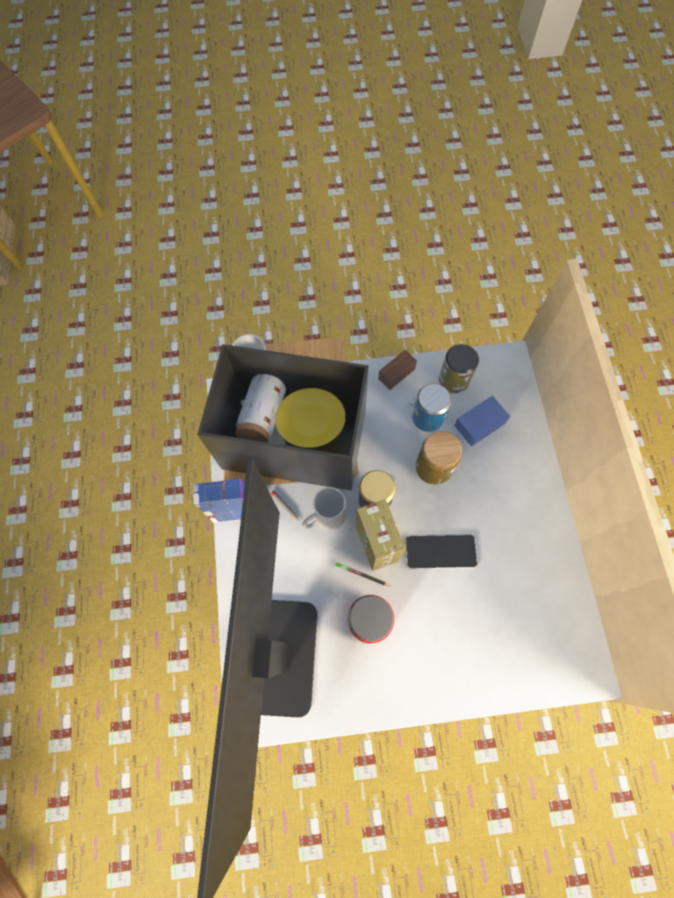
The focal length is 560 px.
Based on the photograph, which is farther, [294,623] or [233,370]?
[233,370]

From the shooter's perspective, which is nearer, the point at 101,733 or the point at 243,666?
the point at 243,666

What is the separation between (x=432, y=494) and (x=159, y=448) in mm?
1087

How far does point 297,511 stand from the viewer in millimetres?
1241

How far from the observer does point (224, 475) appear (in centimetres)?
127.2

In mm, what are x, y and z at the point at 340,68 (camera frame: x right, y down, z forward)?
(14, -1728, 2550)

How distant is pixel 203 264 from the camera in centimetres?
220.2

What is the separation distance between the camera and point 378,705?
1.106m

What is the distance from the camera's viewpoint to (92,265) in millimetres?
2211

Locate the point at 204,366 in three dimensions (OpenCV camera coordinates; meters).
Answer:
(-0.482, -0.303, 2.051)

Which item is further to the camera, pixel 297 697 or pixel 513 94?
pixel 513 94

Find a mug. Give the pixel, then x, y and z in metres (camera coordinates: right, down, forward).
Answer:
(327, 508), at (-0.020, 0.131, 1.238)

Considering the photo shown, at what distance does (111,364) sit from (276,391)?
3.741 ft

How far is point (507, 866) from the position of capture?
4.980 feet

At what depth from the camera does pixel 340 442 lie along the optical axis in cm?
129.0

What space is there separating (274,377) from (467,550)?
0.551 metres

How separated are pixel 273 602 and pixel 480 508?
491 millimetres

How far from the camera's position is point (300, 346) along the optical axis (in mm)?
1380
